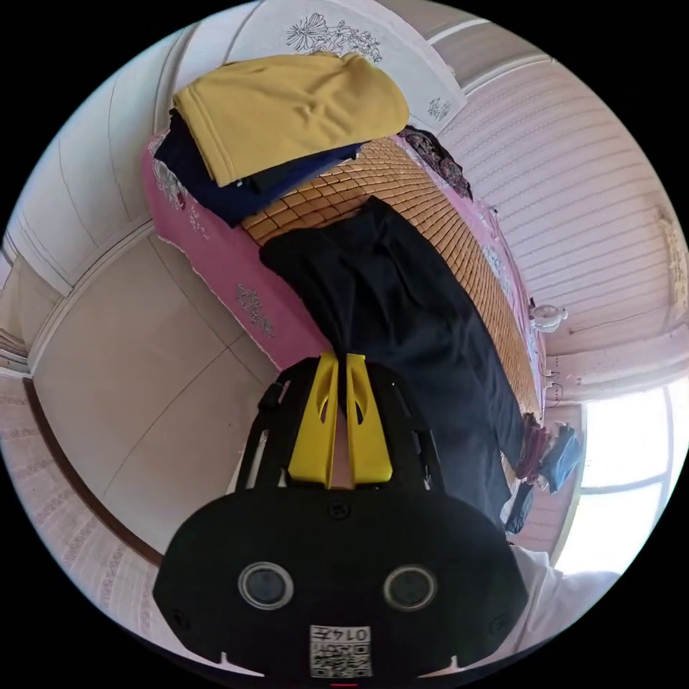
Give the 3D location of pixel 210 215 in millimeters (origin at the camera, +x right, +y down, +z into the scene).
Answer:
(-208, -207, 226)

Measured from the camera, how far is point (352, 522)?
4.3cm

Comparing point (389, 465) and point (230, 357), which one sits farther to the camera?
point (230, 357)

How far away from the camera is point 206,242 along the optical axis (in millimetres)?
304

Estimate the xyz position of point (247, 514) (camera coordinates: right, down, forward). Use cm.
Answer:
(-2.8, 4.6, 4.2)

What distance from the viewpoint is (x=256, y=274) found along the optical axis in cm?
27.1

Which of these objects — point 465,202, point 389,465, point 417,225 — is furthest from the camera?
point 465,202

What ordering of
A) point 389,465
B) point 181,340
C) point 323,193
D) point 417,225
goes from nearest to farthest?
point 389,465 → point 323,193 → point 417,225 → point 181,340

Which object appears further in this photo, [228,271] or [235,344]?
[235,344]

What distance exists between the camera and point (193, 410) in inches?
22.00

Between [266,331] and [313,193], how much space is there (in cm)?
29.2

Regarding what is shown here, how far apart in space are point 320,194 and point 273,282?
0.659 feet

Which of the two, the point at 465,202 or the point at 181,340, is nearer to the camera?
the point at 181,340

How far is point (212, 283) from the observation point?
1.502 feet

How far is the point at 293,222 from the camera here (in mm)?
267

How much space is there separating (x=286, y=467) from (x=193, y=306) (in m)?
0.804

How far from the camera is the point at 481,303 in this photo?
1.914 feet

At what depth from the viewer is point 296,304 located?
271mm

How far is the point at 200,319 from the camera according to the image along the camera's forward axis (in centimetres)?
62.3

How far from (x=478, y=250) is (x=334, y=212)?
749 mm

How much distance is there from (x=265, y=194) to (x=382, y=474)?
0.317m

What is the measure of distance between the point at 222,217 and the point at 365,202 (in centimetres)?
29.3

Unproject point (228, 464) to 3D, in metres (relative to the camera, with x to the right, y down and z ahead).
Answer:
(-0.419, 0.404, 0.578)
